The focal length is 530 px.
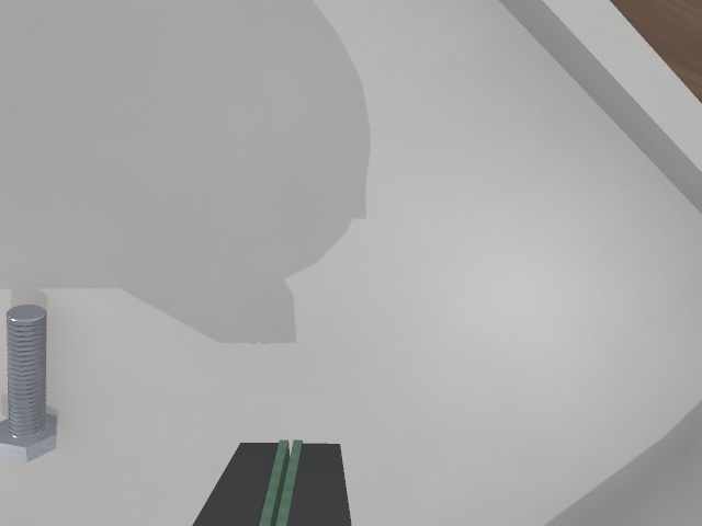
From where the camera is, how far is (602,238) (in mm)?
115

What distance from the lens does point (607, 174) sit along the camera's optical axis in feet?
0.361

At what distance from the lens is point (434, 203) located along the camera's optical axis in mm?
113

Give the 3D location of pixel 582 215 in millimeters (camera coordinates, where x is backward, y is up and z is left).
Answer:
(-113, 10, -50)

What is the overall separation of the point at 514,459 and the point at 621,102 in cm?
8.9

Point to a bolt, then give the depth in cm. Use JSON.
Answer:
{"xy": [26, 388], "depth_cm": 12.1}

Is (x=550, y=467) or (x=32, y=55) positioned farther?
(x=550, y=467)

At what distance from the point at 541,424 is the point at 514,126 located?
0.241 ft

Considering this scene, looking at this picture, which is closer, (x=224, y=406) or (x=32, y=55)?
(x=32, y=55)

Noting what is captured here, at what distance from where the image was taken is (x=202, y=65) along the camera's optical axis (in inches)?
4.15

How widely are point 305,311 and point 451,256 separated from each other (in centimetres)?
3.6

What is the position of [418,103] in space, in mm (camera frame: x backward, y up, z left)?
(-107, 32, -14)

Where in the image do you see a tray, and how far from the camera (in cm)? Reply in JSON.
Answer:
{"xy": [354, 256], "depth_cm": 11.8}

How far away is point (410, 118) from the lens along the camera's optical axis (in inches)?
4.24

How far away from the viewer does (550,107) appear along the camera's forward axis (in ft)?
0.348

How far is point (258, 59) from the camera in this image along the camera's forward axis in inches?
4.13

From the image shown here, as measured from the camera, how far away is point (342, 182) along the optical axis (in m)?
0.112

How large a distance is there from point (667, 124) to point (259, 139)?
0.247 feet
